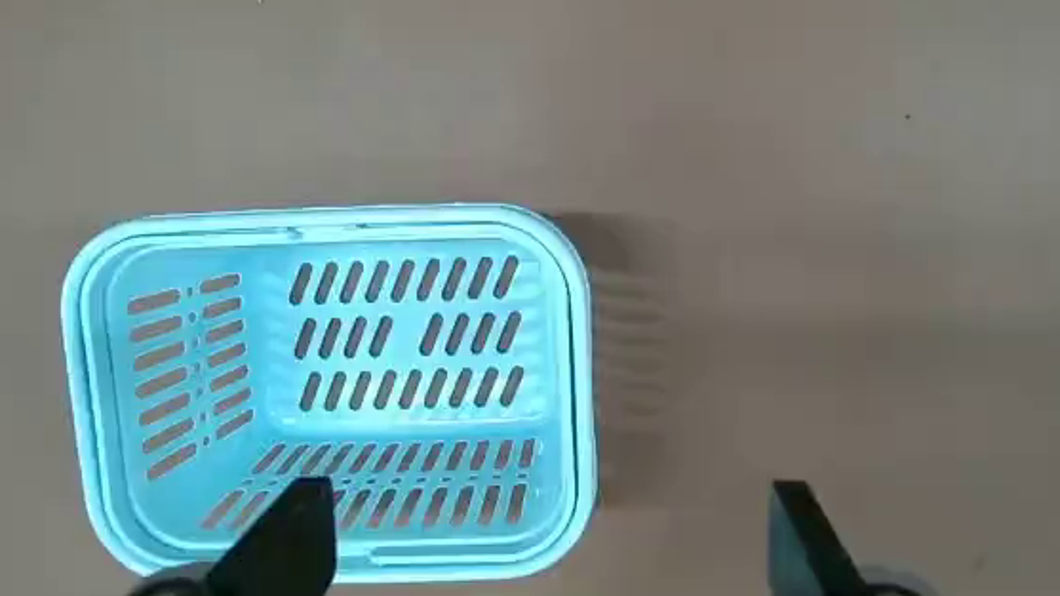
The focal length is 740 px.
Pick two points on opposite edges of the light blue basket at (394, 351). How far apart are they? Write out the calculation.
Physical size ≈ 32.1 cm
Edge pixels: (73, 403), (590, 388)
Size in pixels = sqrt((590 - 73)^2 + (403 - 388)^2) = 517 px
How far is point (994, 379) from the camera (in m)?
0.62
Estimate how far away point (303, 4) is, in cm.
59.8
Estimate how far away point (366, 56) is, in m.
0.60
